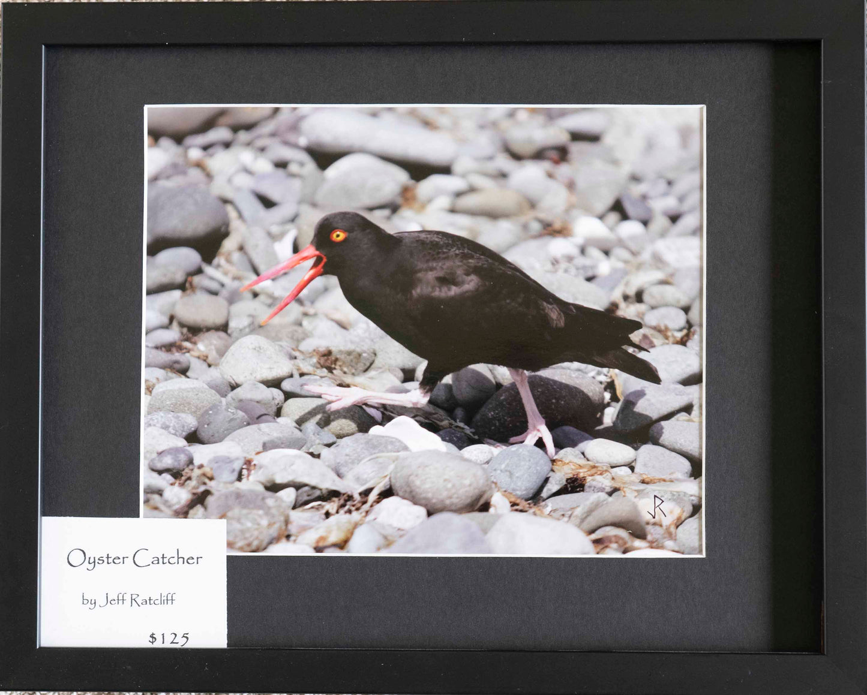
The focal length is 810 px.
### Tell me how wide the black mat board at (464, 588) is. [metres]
It's about 0.36 metres across.

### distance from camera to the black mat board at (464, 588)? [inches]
14 inches, roughly.

